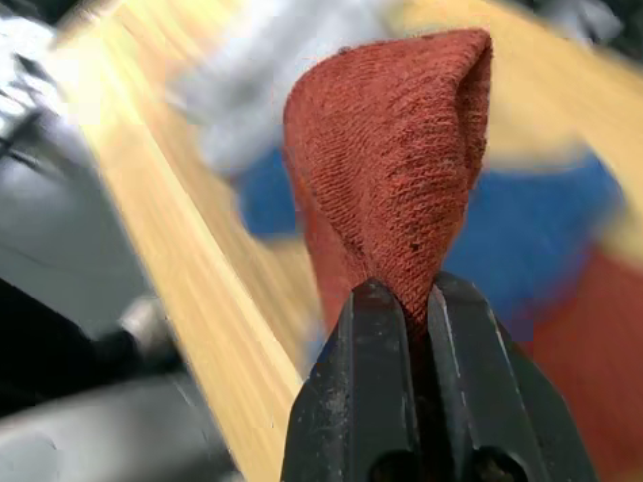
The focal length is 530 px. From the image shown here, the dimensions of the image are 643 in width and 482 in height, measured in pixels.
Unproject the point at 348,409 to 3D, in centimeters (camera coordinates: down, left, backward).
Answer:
(2.0, -0.3, -6.2)

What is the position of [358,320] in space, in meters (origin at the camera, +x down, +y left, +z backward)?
(0.011, -0.005, -0.076)

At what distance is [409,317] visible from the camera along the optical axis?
0.082 metres

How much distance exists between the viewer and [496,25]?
0.303 metres

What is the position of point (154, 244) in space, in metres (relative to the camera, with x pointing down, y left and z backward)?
(0.002, 0.110, -0.364)

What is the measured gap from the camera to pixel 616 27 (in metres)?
0.898

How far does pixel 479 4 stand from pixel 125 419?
14.72 inches

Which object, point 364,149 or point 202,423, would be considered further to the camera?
point 202,423

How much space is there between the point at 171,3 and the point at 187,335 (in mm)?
323

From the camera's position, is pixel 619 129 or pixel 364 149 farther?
pixel 619 129

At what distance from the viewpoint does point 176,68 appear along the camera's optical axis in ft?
1.426

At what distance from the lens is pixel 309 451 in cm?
6.1

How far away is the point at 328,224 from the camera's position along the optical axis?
0.109 metres

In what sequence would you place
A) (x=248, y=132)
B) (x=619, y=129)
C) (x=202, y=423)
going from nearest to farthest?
(x=619, y=129) < (x=248, y=132) < (x=202, y=423)

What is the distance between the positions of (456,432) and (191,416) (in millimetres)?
398

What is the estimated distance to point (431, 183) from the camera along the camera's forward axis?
8.3 centimetres

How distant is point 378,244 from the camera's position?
0.288 feet

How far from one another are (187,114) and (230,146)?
5.4cm

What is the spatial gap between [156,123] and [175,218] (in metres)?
0.095

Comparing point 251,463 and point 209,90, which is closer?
point 251,463

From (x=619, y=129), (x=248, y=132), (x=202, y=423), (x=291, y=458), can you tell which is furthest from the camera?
(x=202, y=423)

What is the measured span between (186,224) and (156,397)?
0.496ft

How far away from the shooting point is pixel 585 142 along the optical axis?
0.253 meters
